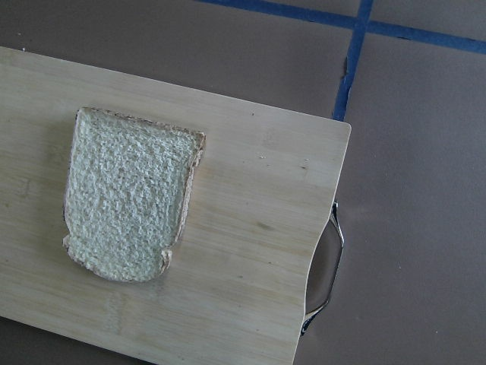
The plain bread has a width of 10.7 cm.
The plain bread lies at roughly 30.0 cm from the camera.
